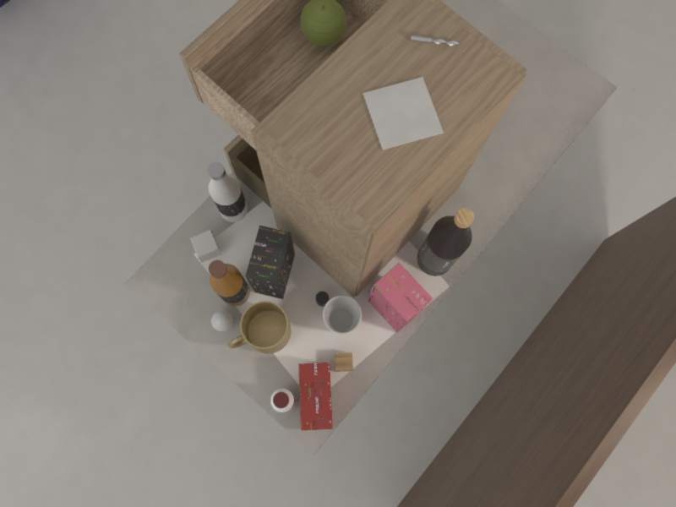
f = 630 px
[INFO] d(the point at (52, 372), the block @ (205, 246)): 0.94 m
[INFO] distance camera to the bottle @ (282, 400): 1.16 m
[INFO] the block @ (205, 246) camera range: 1.29 m
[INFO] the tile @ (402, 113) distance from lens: 0.88 m
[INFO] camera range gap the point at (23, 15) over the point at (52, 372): 0.29 m
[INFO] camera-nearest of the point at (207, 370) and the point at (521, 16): The point at (207, 370)
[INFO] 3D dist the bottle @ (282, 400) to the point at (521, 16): 1.72 m
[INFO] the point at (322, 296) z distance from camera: 1.28 m
